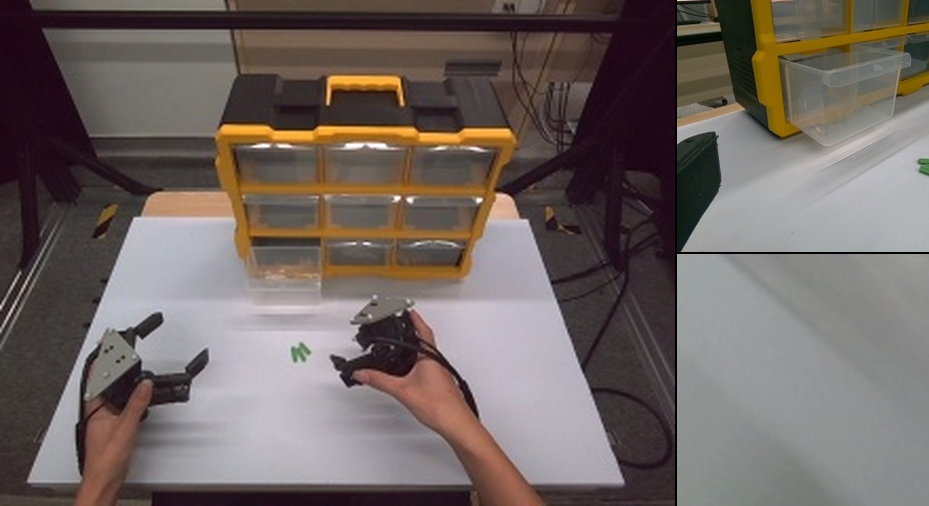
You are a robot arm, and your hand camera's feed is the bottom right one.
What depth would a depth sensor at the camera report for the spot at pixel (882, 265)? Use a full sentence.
The spot at pixel (882, 265) lies at roughly 7.6 inches from the camera.

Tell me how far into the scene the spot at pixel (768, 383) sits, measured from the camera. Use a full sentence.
From the viewpoint of this photo, the spot at pixel (768, 383) is 6.5 inches away.

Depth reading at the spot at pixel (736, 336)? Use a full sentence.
The range from the camera to the spot at pixel (736, 336) is 6.8 inches.

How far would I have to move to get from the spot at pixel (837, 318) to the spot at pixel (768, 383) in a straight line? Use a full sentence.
The spot at pixel (837, 318) and the spot at pixel (768, 383) are 1.3 inches apart.

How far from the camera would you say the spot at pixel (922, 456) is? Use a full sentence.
The spot at pixel (922, 456) is at a depth of 6.4 inches.

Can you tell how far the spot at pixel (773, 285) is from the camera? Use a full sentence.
The camera depth at the spot at pixel (773, 285) is 7.2 inches.

